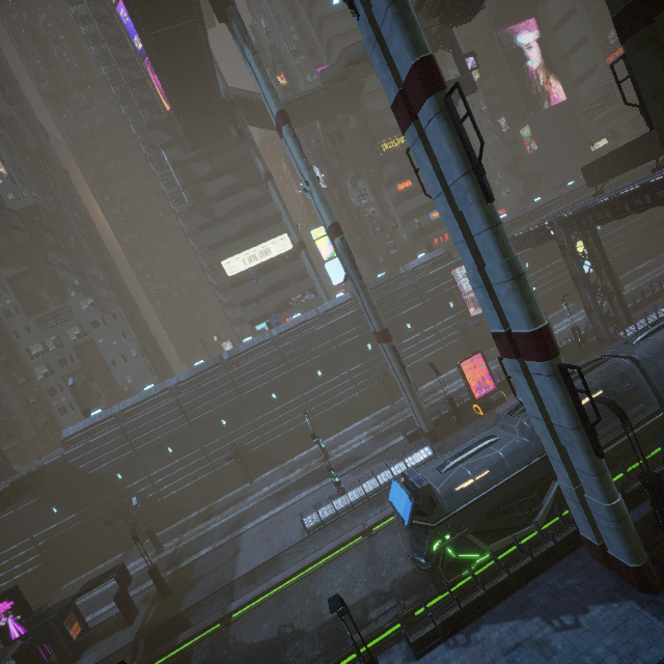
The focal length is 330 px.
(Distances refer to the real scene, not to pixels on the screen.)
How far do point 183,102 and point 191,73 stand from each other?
391 centimetres

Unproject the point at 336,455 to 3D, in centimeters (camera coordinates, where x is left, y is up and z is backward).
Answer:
(-46, -1230, -3294)

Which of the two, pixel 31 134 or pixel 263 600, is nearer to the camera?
pixel 263 600

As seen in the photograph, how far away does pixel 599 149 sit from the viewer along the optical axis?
2879 inches

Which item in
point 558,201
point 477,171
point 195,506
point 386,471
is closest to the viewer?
point 477,171

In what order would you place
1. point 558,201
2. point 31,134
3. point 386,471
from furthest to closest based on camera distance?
point 31,134 → point 558,201 → point 386,471

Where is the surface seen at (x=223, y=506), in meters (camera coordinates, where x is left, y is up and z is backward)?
(11.04, -17.80, -33.81)

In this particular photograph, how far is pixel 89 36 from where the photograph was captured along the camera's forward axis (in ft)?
165

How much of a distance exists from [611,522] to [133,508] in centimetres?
4002

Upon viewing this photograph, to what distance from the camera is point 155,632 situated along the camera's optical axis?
21.4m

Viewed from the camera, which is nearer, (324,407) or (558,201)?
(324,407)

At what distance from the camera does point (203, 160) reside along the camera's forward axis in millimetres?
46750

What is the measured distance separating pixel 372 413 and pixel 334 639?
78.7 ft

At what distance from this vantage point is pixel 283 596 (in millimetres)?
20484

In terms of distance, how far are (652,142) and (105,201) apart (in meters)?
85.3

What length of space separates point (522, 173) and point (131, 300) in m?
70.6

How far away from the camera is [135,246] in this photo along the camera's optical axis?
7056 centimetres

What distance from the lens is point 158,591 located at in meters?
23.5

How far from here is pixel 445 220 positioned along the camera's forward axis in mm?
12055

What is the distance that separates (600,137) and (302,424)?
88.2 m

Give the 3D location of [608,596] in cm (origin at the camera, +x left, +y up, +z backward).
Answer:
(-998, -953, -1198)

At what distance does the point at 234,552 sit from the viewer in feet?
82.9

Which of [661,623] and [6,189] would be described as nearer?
[661,623]
